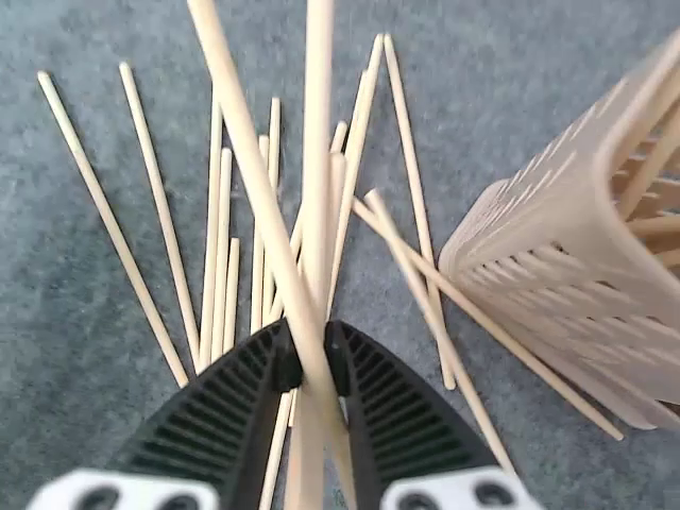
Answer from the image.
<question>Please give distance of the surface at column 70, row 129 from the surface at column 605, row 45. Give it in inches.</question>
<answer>11.9 inches</answer>
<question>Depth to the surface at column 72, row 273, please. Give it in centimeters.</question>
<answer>25.2 centimeters</answer>
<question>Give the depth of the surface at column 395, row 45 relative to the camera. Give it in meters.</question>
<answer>0.272 meters</answer>
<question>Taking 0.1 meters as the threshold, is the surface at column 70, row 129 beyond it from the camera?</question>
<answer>Yep</answer>
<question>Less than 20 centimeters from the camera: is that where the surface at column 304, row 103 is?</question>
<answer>Nope</answer>
